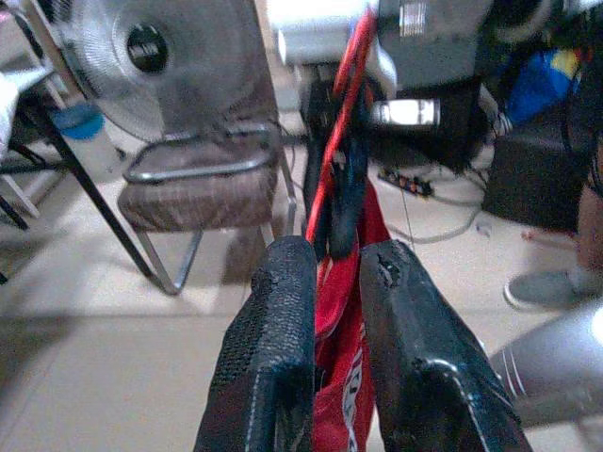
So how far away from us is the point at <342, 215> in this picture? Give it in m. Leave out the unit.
0.201
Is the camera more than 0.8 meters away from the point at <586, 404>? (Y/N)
N.
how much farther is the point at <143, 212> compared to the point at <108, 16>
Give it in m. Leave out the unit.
0.201
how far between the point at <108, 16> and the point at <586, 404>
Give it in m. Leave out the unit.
1.023
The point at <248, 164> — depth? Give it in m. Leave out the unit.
1.011
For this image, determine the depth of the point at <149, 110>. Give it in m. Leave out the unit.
0.953
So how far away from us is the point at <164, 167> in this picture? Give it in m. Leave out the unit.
1.062
